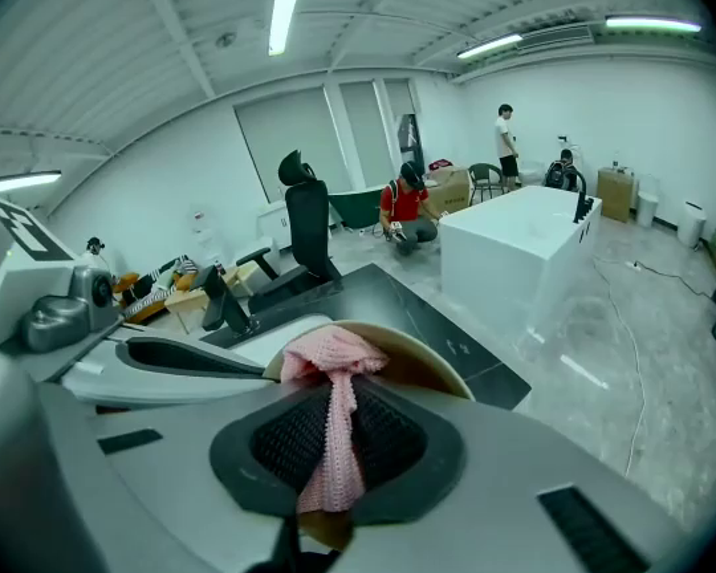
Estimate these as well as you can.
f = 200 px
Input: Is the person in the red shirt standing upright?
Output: No, the person in the red shirt is crouching down.
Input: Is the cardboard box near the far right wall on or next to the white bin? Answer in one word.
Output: Next
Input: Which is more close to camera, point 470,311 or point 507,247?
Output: Going with point 507,247.
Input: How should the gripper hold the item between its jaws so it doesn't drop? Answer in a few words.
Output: Keep the jaws gently closed.
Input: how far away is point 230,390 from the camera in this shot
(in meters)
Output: Somewhere near 0.08 metres.
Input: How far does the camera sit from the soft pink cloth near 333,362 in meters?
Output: I'd estimate 0.11 metres.
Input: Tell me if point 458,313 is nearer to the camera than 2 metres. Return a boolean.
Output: True
